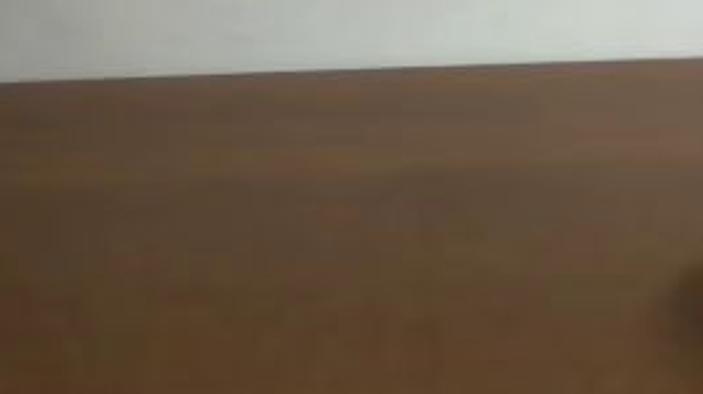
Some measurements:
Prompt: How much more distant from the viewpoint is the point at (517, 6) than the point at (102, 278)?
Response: 0.192 metres.

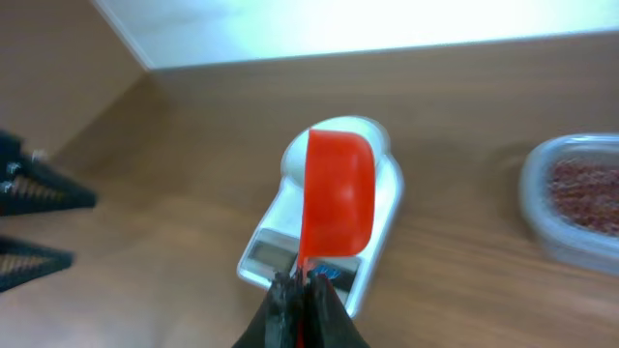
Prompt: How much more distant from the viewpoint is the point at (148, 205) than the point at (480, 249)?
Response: 0.230 metres.

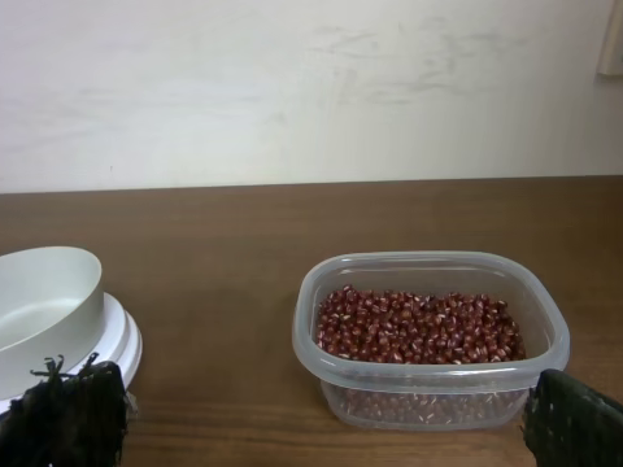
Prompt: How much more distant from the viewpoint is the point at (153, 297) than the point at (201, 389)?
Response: 0.102 metres.

